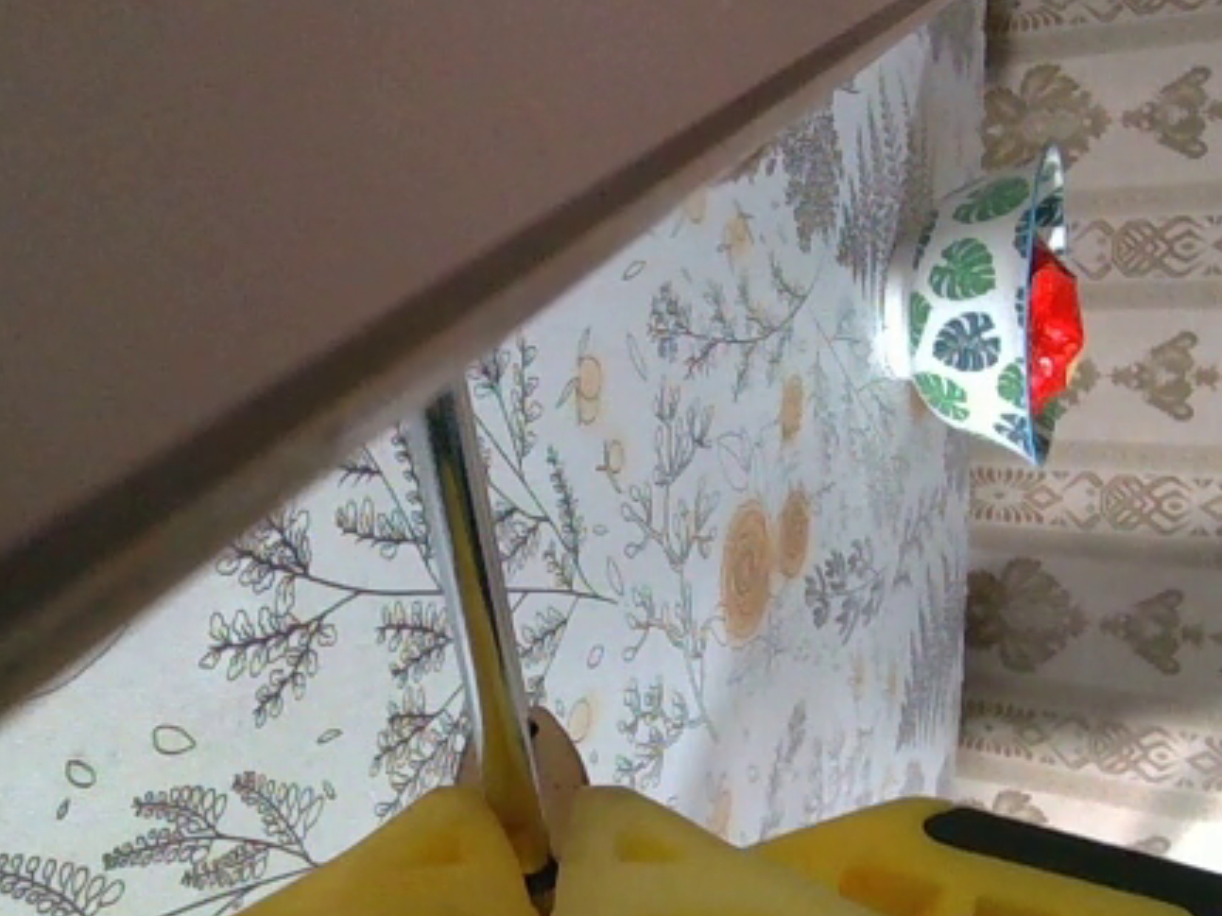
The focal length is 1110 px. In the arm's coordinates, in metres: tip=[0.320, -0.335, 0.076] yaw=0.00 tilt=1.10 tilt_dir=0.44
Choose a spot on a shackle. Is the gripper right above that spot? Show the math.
Shackle: pixel (480, 585)
Going straight down, the gripper lands at: (85, 741)
Offset right in the picture ≈ -0.011 m, after correcting for the viewing angle (in raw pixels, the point is right of the landing spot)
Offset up in the picture ≈ 0.025 m
Picture right, in the arm's axes = (cos(yaw), sin(yaw)) = (cos(0.00), sin(0.00)) = (1.000, 0.000)
Picture up, in the arm's axes = (-sin(yaw), cos(yaw)) = (0.000, 1.000)
Move = offset right × picture right + offset up × picture up = -0.011 × (1.000, 0.000) + 0.025 × (0.000, 1.000) = (-0.011, 0.025) m
New position = tip + move = (0.320, -0.335) + (-0.011, 0.025) = (0.309, -0.310) m
Distance to move = √((-0.011)² + 0.025²) = 0.027 m
Lined up (within 0.02 m)? 0.027 ≥ 0.02, so no
